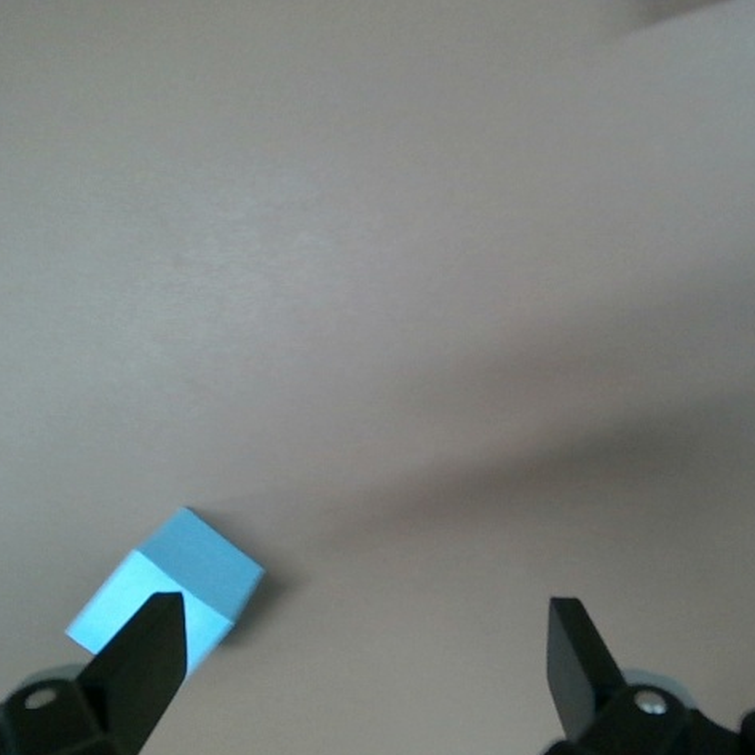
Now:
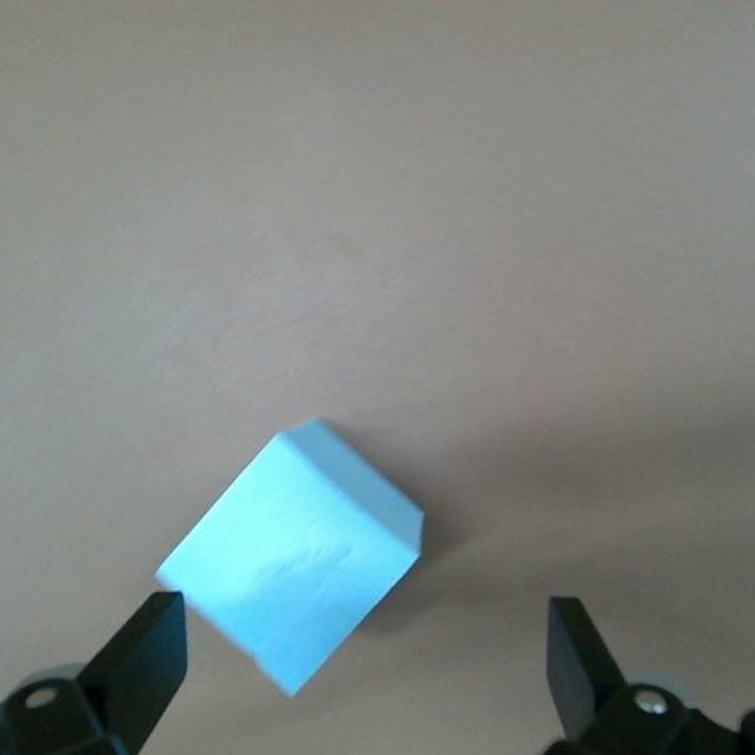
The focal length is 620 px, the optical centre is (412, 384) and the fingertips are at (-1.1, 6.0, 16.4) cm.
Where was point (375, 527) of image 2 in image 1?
[201, 603]
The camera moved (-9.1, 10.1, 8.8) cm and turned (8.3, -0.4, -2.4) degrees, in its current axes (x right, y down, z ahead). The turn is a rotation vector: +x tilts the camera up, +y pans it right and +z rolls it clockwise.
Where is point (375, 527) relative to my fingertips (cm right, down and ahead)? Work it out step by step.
Match in image 1: (201, 603)
Lens distortion: small
Corrected for the turn = (201, 603) rotated by (-8.3, 0.4, 2.4) degrees = (181, 700)
Disparity in x = 181 − 375 = -194 px
Pixels from centre = 181 − 412 = -231 px
Depth = (focal length × move right − pixels from centre × move ahead) ÷ disparity = (620 × (-9.1) − (-231) × 8.8) ÷ (-194) = (-5642 − (-2032.8)) ÷ (-194) = -3609.2 ÷ (-194) = 18.6 cm
Right of the camera = (x − centre x) × depth ÷ focal length = (375 − 412) × 18.6 ÷ 620 = -1.1 cm
Down from the camera = (y − centre y) × depth ÷ focal length = (527 − 384) × 18.6 ÷ 620 = 4.3 cm
From the fingertips = (right, down, depth) − fingertips = (-1.1, 4.3, 18.6) − (-1.1, 6.0, 16.4) = (0.0, -1.7, 2.2) cm
Between the fingers? no
